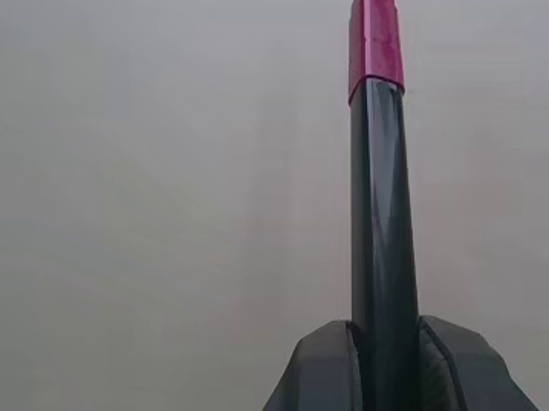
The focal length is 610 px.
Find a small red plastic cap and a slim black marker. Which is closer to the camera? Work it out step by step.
Small red plastic cap: pixel (375, 40), depth ≈ 11.7 cm
Slim black marker: pixel (384, 291), depth ≈ 9.4 cm
Comparison: 9.4 < 11.7
Closer to the camera: slim black marker
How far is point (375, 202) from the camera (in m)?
0.10
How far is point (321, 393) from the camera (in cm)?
7.1
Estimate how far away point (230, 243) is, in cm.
15.5
